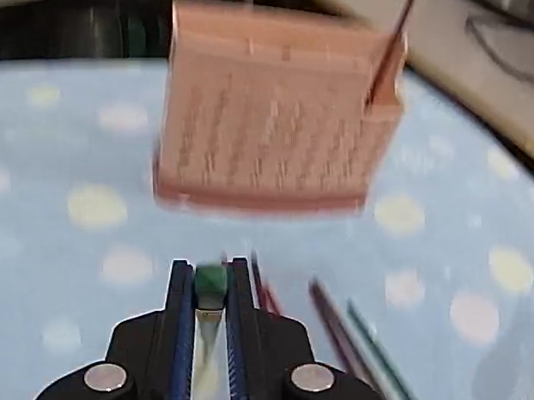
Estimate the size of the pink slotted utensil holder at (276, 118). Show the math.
Physical size ≈ 16.3 cm
Edge pixels: (269, 211), (293, 12)
Size in the image = √((293 − 269)² + (211 − 12)²) = 200 px
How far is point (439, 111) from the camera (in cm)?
61.5
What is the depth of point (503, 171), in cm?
54.0
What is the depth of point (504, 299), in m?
0.39
